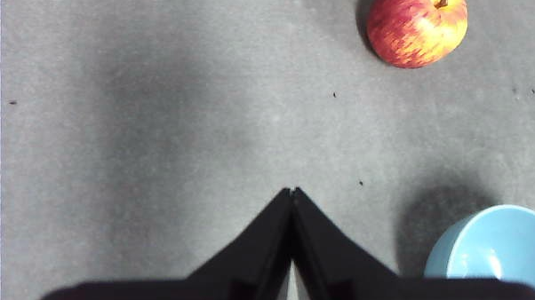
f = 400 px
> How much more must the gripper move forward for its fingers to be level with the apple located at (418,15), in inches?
7.7 inches.
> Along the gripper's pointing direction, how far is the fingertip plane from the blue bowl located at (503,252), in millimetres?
155 millimetres.
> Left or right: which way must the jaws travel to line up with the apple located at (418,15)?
Right.
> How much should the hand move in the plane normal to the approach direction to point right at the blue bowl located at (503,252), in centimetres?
Right: 16.4 centimetres; down: 13.7 centimetres.
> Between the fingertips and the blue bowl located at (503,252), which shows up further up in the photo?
The fingertips.
